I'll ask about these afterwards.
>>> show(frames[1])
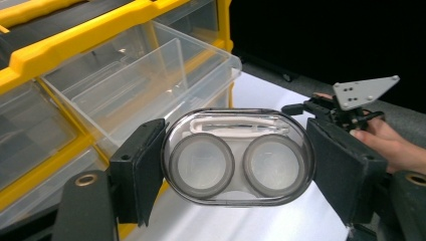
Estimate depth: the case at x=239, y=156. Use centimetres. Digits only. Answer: 7.8
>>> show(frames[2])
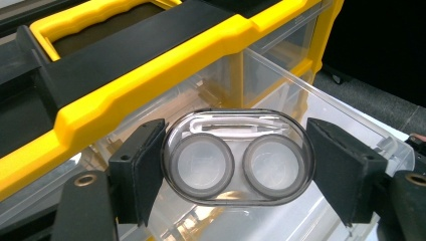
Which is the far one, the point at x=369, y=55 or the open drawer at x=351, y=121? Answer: point at x=369, y=55
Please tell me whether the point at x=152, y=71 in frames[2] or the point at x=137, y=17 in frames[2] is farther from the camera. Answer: point at x=137, y=17 in frames[2]
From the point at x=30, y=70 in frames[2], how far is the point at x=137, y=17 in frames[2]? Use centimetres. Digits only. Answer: 10.2
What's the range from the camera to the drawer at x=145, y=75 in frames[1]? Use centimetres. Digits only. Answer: 21.0
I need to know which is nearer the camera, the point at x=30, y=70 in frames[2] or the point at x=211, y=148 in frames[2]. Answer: point at x=211, y=148 in frames[2]
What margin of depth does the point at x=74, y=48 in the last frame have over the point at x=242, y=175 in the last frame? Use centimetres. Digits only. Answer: 10.3
